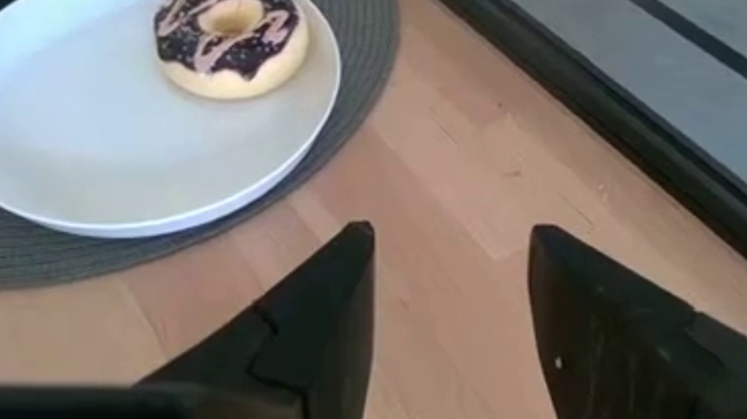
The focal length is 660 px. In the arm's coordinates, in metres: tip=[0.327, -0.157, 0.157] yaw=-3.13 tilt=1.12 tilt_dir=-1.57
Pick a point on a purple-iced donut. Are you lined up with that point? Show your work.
Purple-iced donut: at (228, 31)
Spot straight below the gripper: below the picture
Gap right in the picture ≈ -0.098 m
Gap up in the picture ≈ 0.225 m
Picture right, in the arm's axes = (cos(yaw), sin(yaw)) = (cos(-3.13), sin(-3.13)) = (-1.000, -0.012)
Picture up, in the arm's axes = (-sin(yaw), cos(yaw)) = (0.012, -1.000)
Move = gap right · picture right + gap up · picture up = -0.098 · (-1.000, -0.012) + 0.225 · (0.012, -1.000) = (0.101, -0.224) m
Target = tip + move = (0.327, -0.157) + (0.101, -0.224) = (0.428, -0.381) m
Distance to move = √(0.101² + (-0.224)²) = 0.246 m
Lined up (within 0.02 m)? 0.246 ≥ 0.02, so no
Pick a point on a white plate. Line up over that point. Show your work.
White plate: at (49, 137)
Spot straight below the gripper: below the picture
Gap right in the picture ≈ -0.180 m
Gap up in the picture ≈ 0.168 m
Picture right, in the arm's axes = (cos(yaw), sin(yaw)) = (cos(-3.13), sin(-3.13)) = (-1.000, -0.012)
Picture up, in the arm's axes = (-sin(yaw), cos(yaw)) = (0.012, -1.000)
Move = gap right · picture right + gap up · picture up = -0.180 · (-1.000, -0.012) + 0.168 · (0.012, -1.000) = (0.182, -0.166) m
Target = tip + move = (0.327, -0.157) + (0.182, -0.166) = (0.509, -0.323) m
Distance to move = √(0.182² + (-0.166)²) = 0.246 m
Already lined up (within 0.02 m)? 0.246 ≥ 0.02, so no
